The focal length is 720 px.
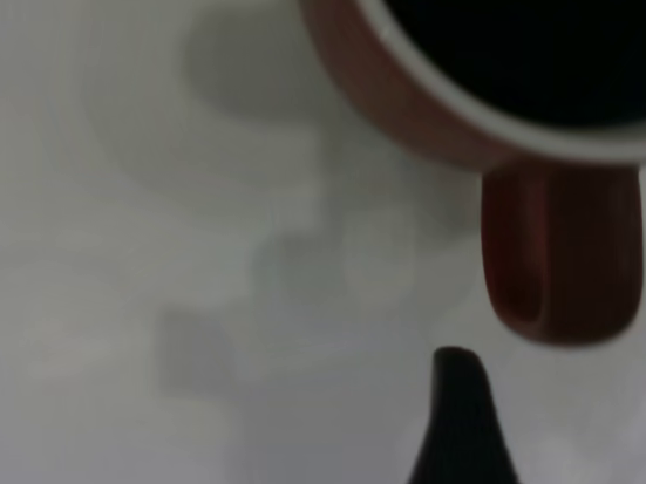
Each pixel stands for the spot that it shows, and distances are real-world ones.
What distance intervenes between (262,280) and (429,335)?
51mm

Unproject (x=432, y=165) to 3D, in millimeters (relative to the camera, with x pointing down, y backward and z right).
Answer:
(-21, -199, 30)

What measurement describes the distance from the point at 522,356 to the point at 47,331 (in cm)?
13.6

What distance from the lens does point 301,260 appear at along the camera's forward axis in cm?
20.4

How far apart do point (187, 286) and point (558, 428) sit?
0.12 meters

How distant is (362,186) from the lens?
0.20 m

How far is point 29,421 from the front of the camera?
21.3cm

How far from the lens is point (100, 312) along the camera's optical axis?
207 mm

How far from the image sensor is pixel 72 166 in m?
0.20

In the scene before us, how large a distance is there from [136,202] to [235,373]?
0.185 ft

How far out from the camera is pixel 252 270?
0.672 feet

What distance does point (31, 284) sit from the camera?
0.21m

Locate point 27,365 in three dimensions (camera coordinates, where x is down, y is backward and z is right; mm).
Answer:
(35, -210, -84)

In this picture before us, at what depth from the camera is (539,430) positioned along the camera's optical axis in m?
0.21

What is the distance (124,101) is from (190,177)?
2.7cm

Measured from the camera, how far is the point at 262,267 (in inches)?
8.06

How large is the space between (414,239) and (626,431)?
8.6cm

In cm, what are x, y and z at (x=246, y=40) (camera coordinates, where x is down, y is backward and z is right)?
(-5.5, -19.5, -2.0)
